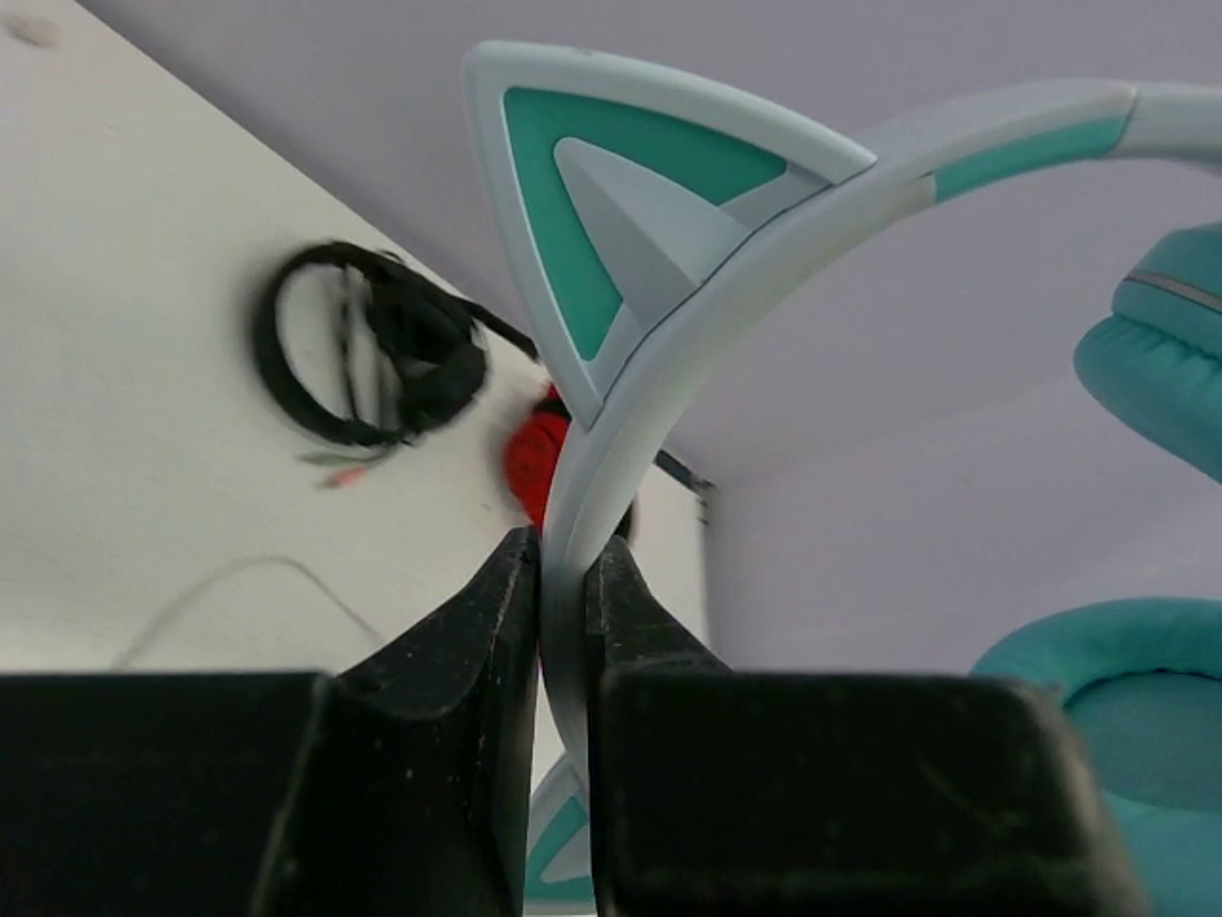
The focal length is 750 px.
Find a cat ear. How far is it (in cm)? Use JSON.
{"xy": [631, 170], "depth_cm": 10.2}
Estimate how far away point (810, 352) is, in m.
0.842
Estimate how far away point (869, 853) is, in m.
0.031
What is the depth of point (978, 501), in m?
0.873
